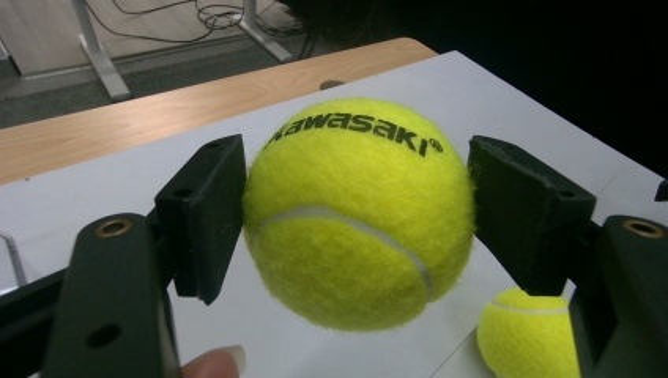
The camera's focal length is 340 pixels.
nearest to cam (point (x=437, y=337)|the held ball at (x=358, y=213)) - The held ball at (x=358, y=213)
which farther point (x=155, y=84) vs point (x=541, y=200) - Point (x=155, y=84)
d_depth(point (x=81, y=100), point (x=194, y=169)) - 126.8 centimeters
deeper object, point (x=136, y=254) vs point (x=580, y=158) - Point (x=580, y=158)
